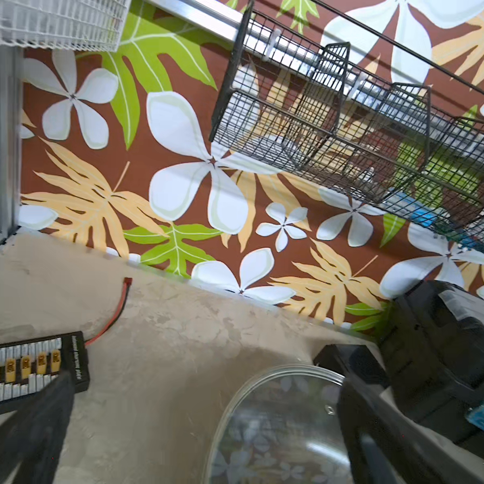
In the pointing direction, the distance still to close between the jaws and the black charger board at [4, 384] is 123 millimetres.
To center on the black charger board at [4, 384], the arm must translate left.
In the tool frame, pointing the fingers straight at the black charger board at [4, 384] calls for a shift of 210 millimetres left and 165 millimetres down.
